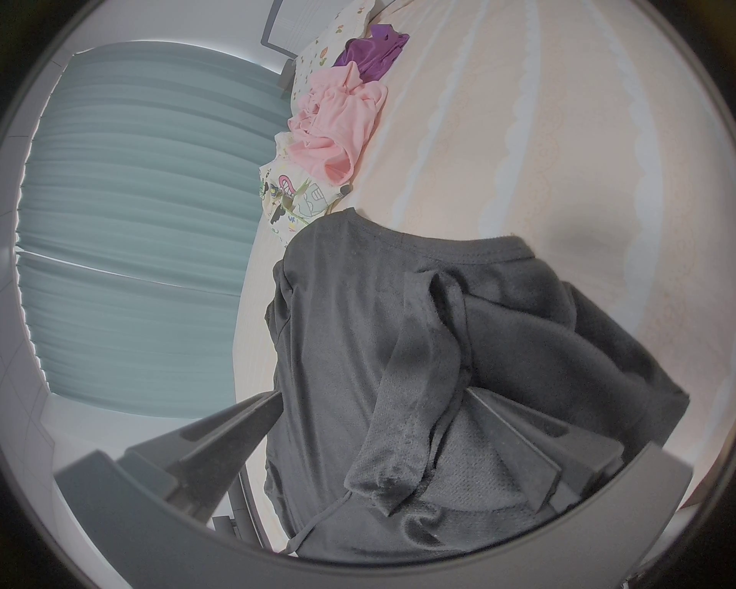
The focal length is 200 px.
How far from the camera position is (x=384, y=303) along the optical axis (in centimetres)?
14.1

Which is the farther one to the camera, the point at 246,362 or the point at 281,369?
the point at 246,362

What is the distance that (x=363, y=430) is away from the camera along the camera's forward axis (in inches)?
5.25

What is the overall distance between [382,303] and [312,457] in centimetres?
19.3

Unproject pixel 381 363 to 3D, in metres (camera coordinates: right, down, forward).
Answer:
(0.009, 0.047, 0.131)

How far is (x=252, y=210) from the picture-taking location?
4.154 ft

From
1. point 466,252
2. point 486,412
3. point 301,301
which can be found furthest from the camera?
point 301,301

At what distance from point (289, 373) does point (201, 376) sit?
211.9 cm

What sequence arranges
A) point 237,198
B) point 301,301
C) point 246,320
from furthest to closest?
point 237,198
point 246,320
point 301,301

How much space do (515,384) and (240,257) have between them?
1.682 metres

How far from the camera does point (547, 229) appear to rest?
0.071 metres

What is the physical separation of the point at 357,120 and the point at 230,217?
4.708 feet

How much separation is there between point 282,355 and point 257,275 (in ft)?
1.625

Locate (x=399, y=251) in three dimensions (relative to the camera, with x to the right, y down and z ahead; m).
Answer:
(0.022, -0.031, 0.140)

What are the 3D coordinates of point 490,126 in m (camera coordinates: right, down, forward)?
(0.082, -0.112, 0.095)

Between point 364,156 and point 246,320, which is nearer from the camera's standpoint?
point 364,156

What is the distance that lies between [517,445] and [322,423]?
0.184 m

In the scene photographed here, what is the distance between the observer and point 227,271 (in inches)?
52.56

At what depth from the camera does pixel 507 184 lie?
0.088 meters

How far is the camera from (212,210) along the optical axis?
1.103 metres

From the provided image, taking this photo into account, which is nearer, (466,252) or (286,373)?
(466,252)

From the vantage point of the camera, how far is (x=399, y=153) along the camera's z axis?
163mm

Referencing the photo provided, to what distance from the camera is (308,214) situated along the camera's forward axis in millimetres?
246
